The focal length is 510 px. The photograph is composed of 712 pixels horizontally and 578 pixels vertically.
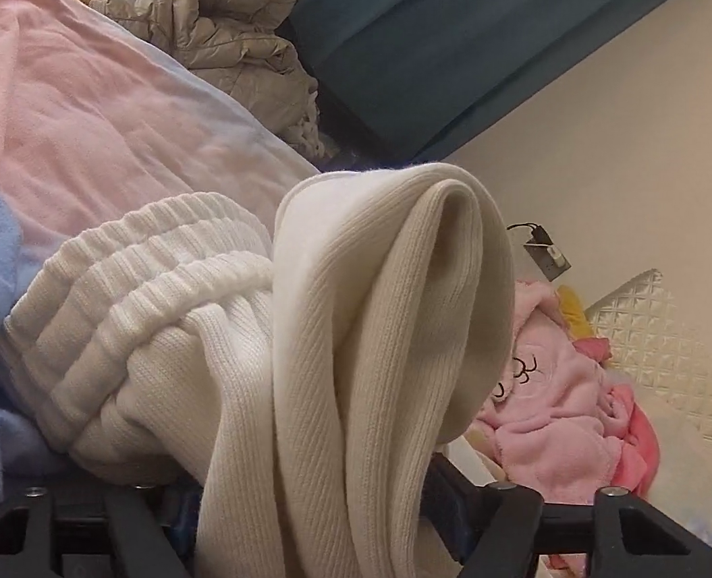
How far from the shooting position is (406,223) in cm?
9.9

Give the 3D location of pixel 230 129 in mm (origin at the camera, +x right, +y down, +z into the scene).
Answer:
(-107, -141, 418)

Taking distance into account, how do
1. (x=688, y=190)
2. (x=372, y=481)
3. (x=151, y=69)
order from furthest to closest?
(x=688, y=190)
(x=151, y=69)
(x=372, y=481)

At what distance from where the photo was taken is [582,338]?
42.41 inches

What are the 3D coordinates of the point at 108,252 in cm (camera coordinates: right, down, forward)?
(-5.6, -0.9, 10.5)

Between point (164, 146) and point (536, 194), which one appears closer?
point (164, 146)

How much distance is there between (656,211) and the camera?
1.339 m

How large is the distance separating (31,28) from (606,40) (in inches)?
83.95

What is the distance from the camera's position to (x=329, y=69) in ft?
5.162

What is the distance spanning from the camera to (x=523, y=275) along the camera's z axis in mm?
1525

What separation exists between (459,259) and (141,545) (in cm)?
8.2

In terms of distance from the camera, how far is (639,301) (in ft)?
3.903

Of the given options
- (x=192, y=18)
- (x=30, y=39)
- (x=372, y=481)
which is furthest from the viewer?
(x=192, y=18)

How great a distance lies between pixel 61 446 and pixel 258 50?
3.472 ft

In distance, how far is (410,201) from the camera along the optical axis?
0.100 meters

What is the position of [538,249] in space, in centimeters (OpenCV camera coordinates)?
(56.5, -13.1, 149.7)

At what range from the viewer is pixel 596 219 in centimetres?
146.5

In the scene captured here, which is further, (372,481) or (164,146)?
(164,146)

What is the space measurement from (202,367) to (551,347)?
2.279 ft

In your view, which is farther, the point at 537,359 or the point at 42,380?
the point at 537,359

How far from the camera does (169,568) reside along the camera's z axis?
66 mm

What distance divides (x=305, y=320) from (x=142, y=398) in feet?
0.126

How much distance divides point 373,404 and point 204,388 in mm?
34
